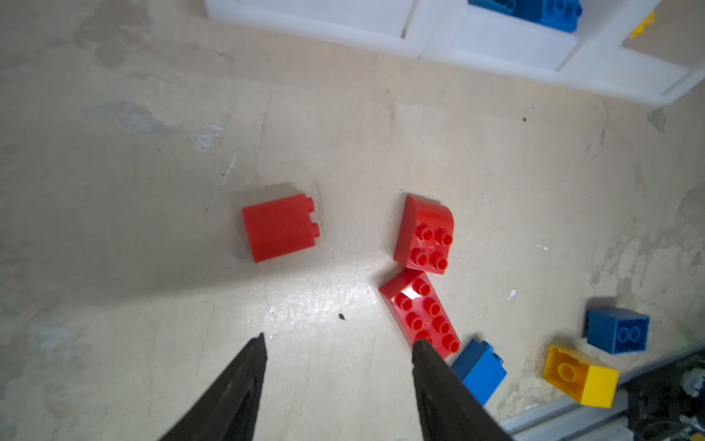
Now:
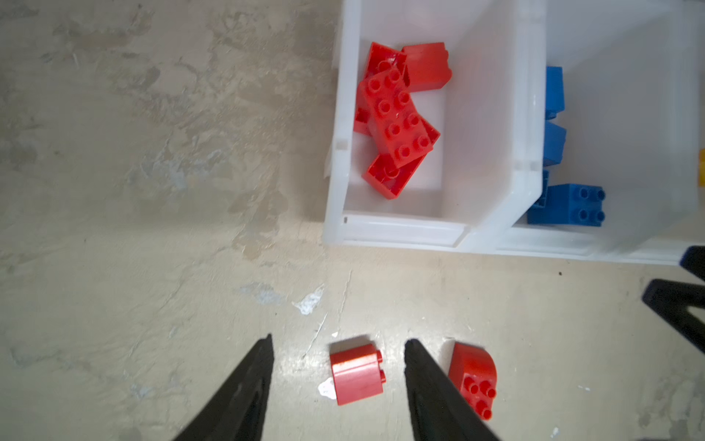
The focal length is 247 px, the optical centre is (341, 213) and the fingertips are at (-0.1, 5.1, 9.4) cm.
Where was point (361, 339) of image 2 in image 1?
[288, 187]
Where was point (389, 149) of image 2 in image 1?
out of view
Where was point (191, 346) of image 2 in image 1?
[19, 191]
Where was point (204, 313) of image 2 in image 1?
[37, 143]
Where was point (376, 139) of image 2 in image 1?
out of view
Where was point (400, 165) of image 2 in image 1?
out of view
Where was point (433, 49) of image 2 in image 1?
out of view
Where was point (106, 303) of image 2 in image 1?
out of view
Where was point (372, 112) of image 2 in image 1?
out of view
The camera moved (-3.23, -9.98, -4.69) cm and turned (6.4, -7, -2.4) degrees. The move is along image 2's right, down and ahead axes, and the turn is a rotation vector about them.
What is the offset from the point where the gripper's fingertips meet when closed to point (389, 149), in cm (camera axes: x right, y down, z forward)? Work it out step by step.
Same point in image 1: out of view, so can't triangulate
Depth ≈ 17.9 cm
Right of the camera ≈ 3.5 cm
Down from the camera ≈ -4.4 cm
From the fingertips = (right, down, depth) - fingertips = (3.5, -4.4, 17.9) - (-0.1, 5.1, 9.4) = (3.6, -9.5, 8.5) cm
Would closing now pinch that exact spot? no
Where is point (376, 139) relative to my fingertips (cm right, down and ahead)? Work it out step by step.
Same point in image 1: out of view, so can't triangulate
Depth ≈ 19.3 cm
Right of the camera ≈ 2.8 cm
Down from the camera ≈ -5.4 cm
From the fingertips = (right, down, depth) - fingertips = (2.8, -5.4, 19.3) - (-0.1, 5.1, 9.4) = (2.9, -10.5, 9.9) cm
Would closing now pinch that exact spot? no
